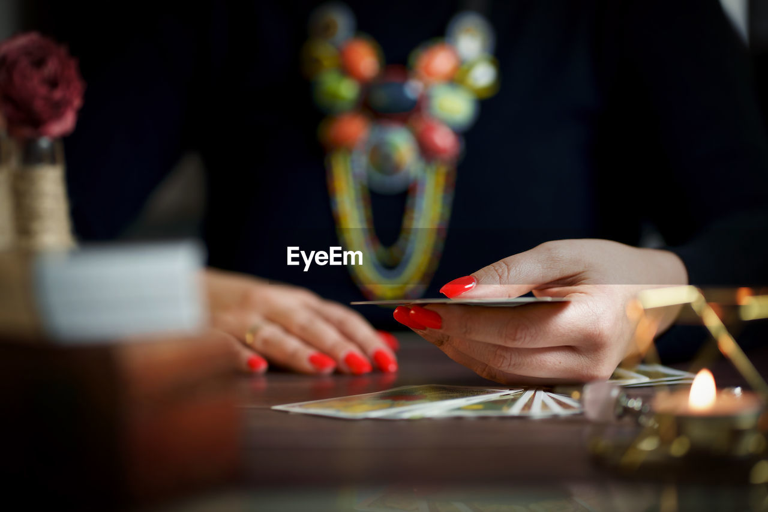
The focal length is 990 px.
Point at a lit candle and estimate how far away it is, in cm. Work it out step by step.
Position in the image: (707, 400)
Opposite edges: (653, 399), (761, 402)
Size in the image = √((761 - 653)² + (402 - 399)²) = 108 px
True size ≈ 4.4 cm
Distance from the camera = focal length · true size / size in the image = 990 · 4.4 / 108 = 40.3 cm
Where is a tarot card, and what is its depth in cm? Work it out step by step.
Position in the image: (392, 400)
Opposite edges: (272, 407), (507, 391)
Size in the image = √((507 - 272)² + (407 - 391)²) = 236 px
True size ≈ 11.3 cm
Distance from the camera = focal length · true size / size in the image = 990 · 11.3 / 236 = 47.4 cm
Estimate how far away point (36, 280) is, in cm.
35.3
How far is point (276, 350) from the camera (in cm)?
62.2
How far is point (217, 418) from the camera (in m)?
0.367
